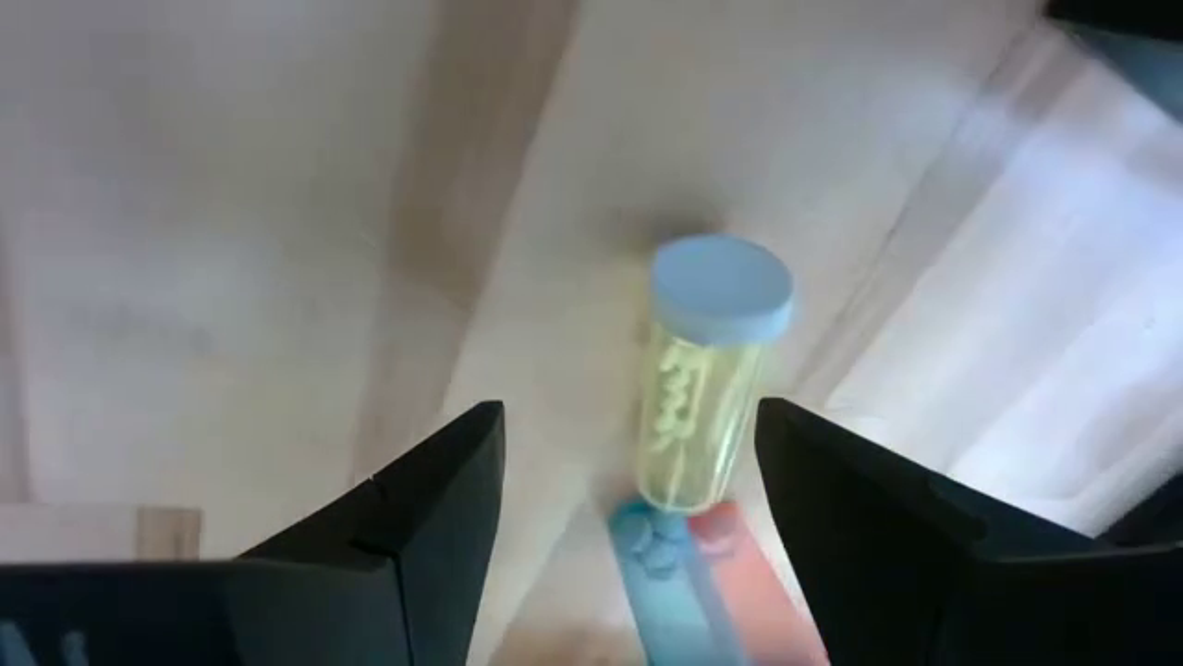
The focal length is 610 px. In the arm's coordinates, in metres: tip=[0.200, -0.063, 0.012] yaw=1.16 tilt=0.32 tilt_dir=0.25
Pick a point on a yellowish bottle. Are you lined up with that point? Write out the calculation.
Yellowish bottle: pixel (721, 280)
Going straight down, the gripper lands at: (613, 344)
Error right in the image ≈ 0.015 m
Error up in the image ≈ 0.023 m
Image right, in the arm's axes = (cos(yaw), sin(yaw)) = (cos(1.16), sin(1.16)) = (0.399, 0.917)
Image up, in the arm's axes = (-sin(yaw), cos(yaw)) = (-0.917, 0.399)
Move = error right * image right + error up * image up = 0.015 * (0.399, 0.917) + 0.023 * (-0.917, 0.399) = (-0.015, 0.023) m
New position = tip + move = (0.200, -0.063) + (-0.015, 0.023) = (0.185, -0.040) m
Length of the move = sqrt((-0.015)^2 + 0.023^2) = 0.027 m
Lined up (within 0.02 m)? 0.027 >= 0.02, so no
